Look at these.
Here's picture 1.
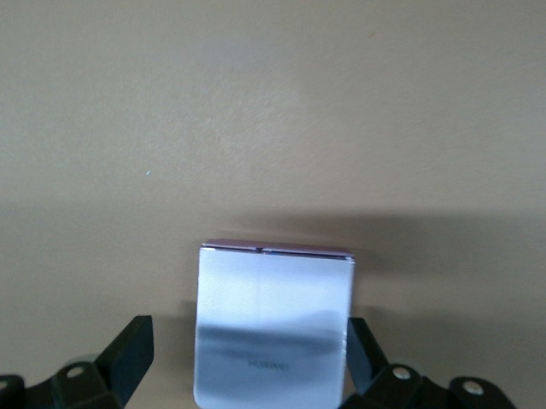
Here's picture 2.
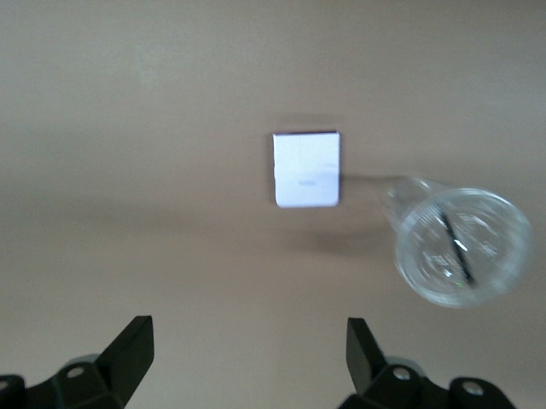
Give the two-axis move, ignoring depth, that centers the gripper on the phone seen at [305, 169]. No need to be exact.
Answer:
0.05 m to the right and 0.08 m up.
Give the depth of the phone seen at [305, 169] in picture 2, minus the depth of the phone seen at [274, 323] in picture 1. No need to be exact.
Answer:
0.23 m.
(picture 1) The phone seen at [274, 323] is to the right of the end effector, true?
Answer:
Yes.
